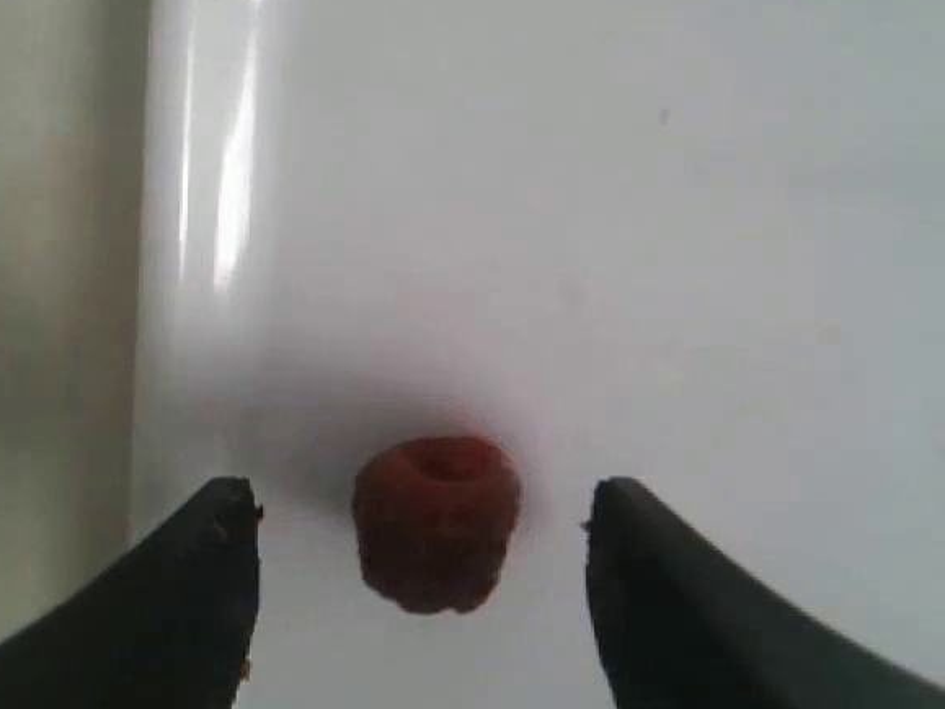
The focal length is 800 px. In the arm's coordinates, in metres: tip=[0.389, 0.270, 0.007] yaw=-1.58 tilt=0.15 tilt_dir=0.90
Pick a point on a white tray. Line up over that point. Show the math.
White tray: at (594, 209)
Spot straight below the gripper: (430, 539)
Offset right in the picture ≈ 0.022 m
Offset up in the picture ≈ 0.047 m
Picture right, in the arm's axes = (cos(yaw), sin(yaw)) = (cos(-1.58), sin(-1.58)) = (-0.009, -1.000)
Picture up, in the arm's axes = (-sin(yaw), cos(yaw)) = (1.000, -0.009)
Move = offset right · picture right + offset up · picture up = 0.022 · (-0.009, -1.000) + 0.047 · (1.000, -0.009) = (0.047, -0.022) m
New position = tip + move = (0.389, 0.270) + (0.047, -0.022) = (0.436, 0.248) m
Distance to move = √(0.047² + (-0.022)²) = 0.052 m
Already lined up (within 0.02 m)? 0.052 ≥ 0.02, so no
